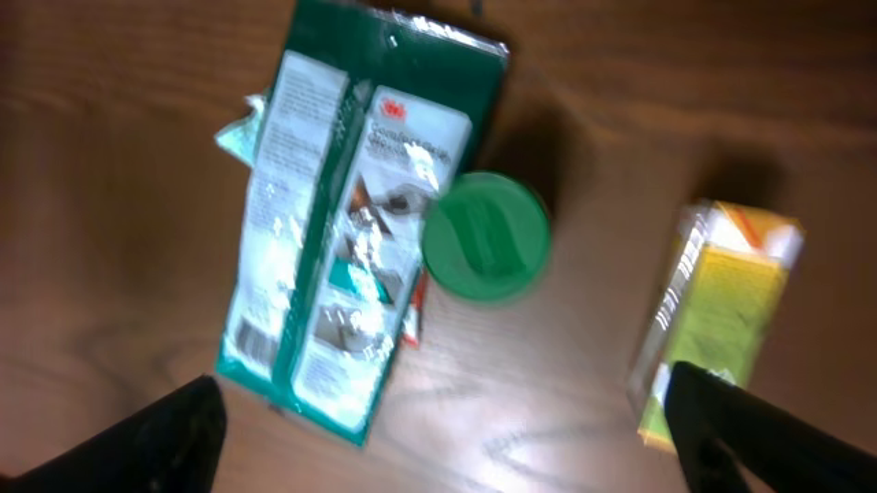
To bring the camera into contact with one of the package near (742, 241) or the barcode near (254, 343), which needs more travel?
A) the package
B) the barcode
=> B) the barcode
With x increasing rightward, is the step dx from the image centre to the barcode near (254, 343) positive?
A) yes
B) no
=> B) no
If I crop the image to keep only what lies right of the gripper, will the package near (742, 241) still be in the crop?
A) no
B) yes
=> B) yes
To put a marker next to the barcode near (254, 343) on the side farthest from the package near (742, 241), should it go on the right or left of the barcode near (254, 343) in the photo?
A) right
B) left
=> B) left
